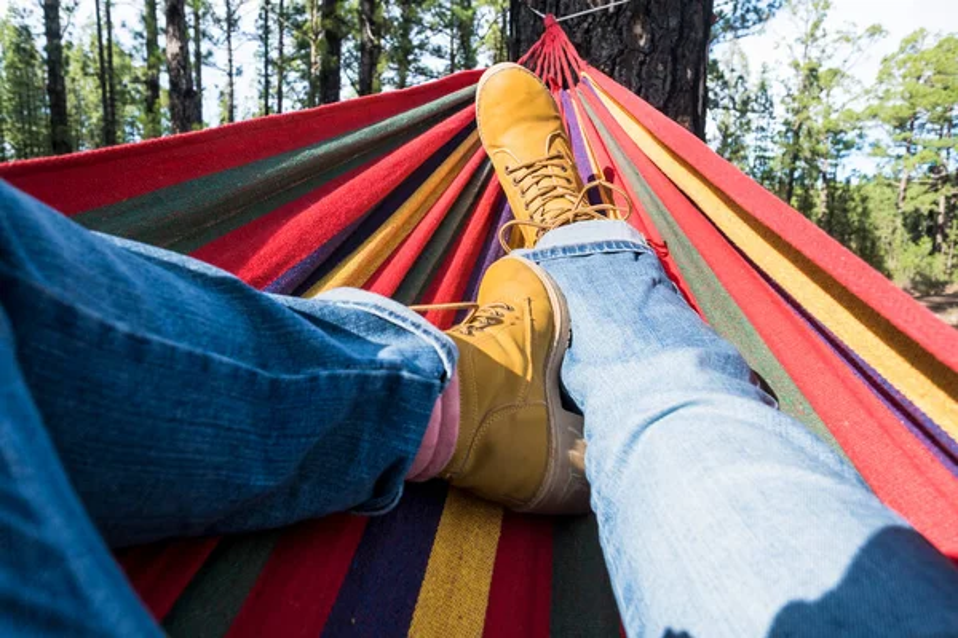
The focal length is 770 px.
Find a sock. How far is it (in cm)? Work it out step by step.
Location: (438, 436)
Opposite edges: (422, 480), (457, 372)
Span in pixels = √((457 - 422)² + (480 - 372)²) = 114 px
Real span ≈ 10.0 cm
Distance from the camera = focal length · real span / span in pixels = 770 · 10.0 / 114 = 67.5 cm
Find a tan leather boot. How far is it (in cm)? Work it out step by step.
Location: (516, 397)
Opposite edges: (506, 257), (526, 509)
Span in pixels = √((526 - 506)² + (509 - 257)²) = 253 px
Real span ≈ 23.7 cm
Distance from the camera = focal length · real span / span in pixels = 770 · 23.7 / 253 = 72.1 cm
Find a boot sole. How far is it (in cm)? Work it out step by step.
Location: (562, 423)
Opposite edges: (540, 267), (562, 512)
Span in pixels = √((562 - 540)² + (512 - 267)²) = 246 px
Real span ≈ 23.1 cm
Distance from the camera = focal length · real span / span in pixels = 770 · 23.1 / 246 = 72.3 cm
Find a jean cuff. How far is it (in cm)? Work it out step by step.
Location: (403, 321)
Opposite edges: (332, 289), (457, 356)
Span in pixels = √((457 - 332)² + (356 - 289)²) = 142 px
Real span ≈ 12.2 cm
Distance from the camera = focal length · real span / span in pixels = 770 · 12.2 / 142 = 66.2 cm
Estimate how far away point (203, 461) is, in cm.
50.4
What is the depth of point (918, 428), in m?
0.666
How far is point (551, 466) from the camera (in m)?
0.706
